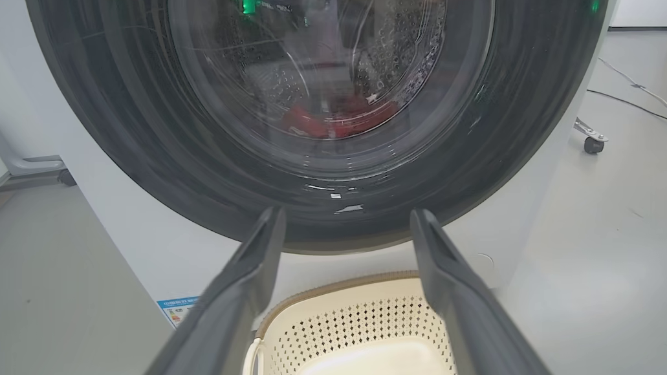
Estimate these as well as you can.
Would the point at column 550, row 310 be farther from the viewpoint than the point at column 297, row 15? Return a boolean. True
depth from camera for the point at column 26, row 205
Use cm. 87.1 cm
how much deeper in the frame is the point at column 120, row 283 than the point at column 242, row 174
Use cm. 30.7 cm
Let me know the depth of the point at column 314, row 212. Use cm. 35.2 cm
Work out how far the point at column 61, row 264 is from the camera's viewpoint. Use cm. 69.1 cm
how far away is the point at column 242, row 174 from the point at column 61, row 264
Use cm. 62.2 cm
